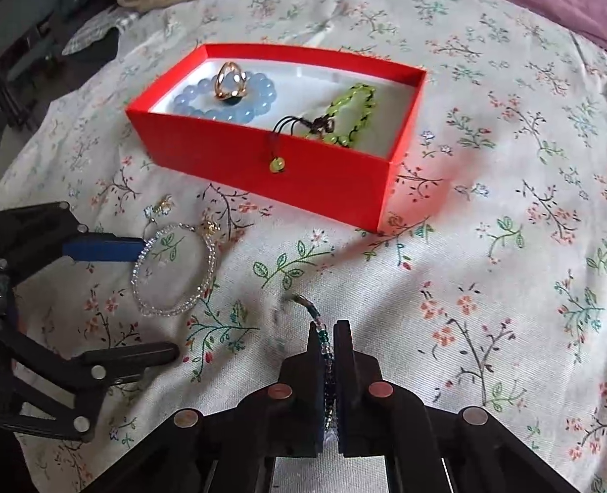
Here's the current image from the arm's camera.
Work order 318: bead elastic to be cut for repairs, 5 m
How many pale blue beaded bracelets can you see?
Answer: Just one
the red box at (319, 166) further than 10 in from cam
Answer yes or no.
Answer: No.
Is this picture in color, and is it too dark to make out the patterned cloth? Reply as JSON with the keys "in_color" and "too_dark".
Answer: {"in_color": true, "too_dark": false}
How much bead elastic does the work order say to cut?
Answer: The work order says to cut 5 m of bead elastic.
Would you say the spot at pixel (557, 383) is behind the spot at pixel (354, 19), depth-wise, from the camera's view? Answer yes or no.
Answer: No.
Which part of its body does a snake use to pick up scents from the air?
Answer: A snake flicks out its tongue to pick up scents from the air.
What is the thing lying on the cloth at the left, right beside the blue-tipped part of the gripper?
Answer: It is a clear, sparkly beaded bracelet.
